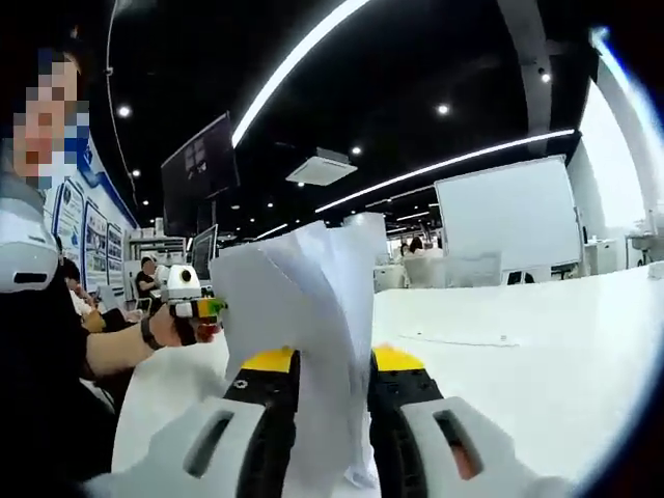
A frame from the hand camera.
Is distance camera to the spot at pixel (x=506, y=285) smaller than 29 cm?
No
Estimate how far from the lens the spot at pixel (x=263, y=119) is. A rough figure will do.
251 cm
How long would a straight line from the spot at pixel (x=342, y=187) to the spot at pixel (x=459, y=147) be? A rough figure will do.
282 cm
